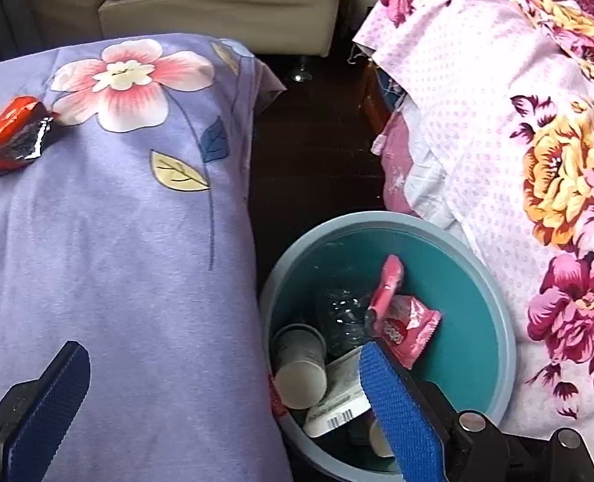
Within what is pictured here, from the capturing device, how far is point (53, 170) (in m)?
0.25

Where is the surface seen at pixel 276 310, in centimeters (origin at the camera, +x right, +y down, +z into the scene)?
(-1.6, 5.6, 30.6)

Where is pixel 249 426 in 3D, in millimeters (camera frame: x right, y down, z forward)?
(-23, 103, 195)

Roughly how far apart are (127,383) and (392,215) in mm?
264

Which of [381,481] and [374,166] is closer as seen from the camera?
[381,481]

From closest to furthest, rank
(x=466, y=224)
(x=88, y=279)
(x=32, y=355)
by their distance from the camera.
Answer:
1. (x=32, y=355)
2. (x=88, y=279)
3. (x=466, y=224)

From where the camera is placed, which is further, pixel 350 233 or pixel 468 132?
pixel 468 132

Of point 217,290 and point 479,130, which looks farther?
point 479,130

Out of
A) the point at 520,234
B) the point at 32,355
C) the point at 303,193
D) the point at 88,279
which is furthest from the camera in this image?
the point at 303,193

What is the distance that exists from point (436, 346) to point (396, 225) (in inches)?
6.09

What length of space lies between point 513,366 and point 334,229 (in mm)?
206

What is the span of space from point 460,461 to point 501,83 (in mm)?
407

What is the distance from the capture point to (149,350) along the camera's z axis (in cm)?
20.3

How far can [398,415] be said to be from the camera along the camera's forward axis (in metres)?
0.09

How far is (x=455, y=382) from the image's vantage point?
357mm

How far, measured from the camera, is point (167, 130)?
28.9 centimetres

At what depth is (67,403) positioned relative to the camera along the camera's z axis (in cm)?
8.4

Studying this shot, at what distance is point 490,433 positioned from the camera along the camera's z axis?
0.07 m

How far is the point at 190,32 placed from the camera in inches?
34.51

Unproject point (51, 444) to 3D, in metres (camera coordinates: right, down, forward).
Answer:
(-0.057, 0.051, 0.070)

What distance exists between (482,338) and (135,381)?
307mm

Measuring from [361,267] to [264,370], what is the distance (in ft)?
0.63

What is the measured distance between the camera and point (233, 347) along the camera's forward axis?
21.5 centimetres
